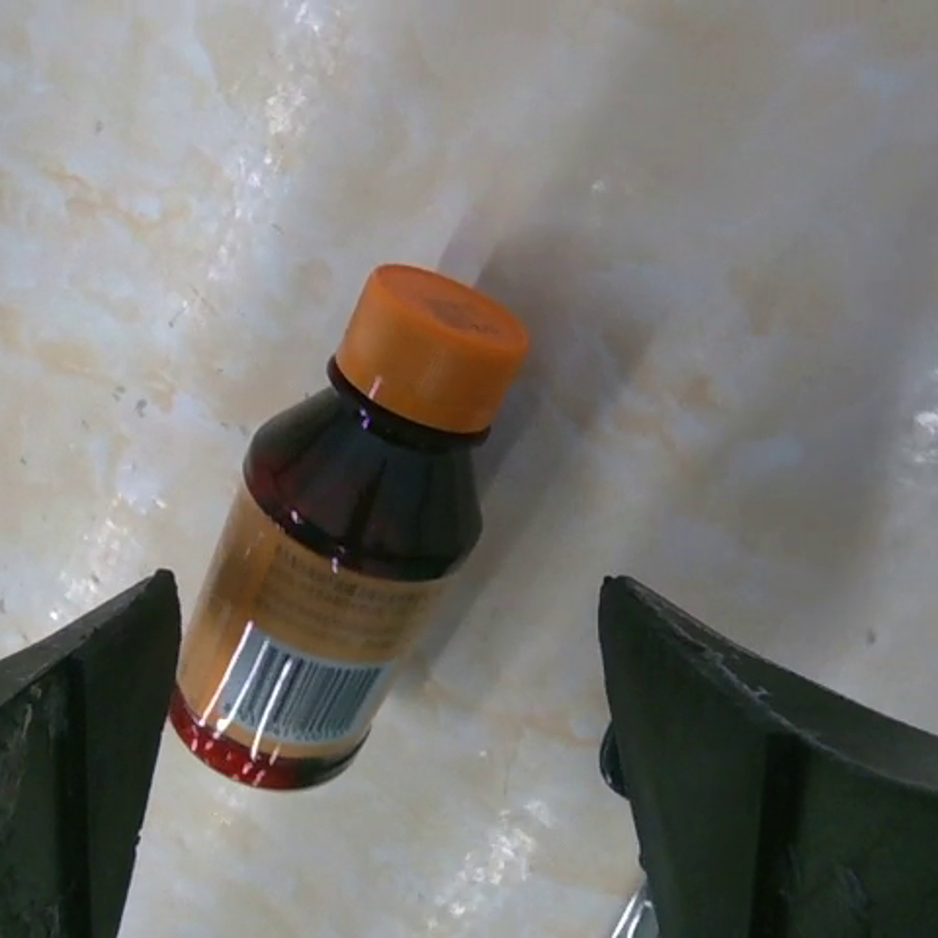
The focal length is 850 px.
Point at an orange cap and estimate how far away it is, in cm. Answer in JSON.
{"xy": [430, 352], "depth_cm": 13.0}
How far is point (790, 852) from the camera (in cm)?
7.6
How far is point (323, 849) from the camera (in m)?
0.225
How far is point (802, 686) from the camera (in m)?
0.095
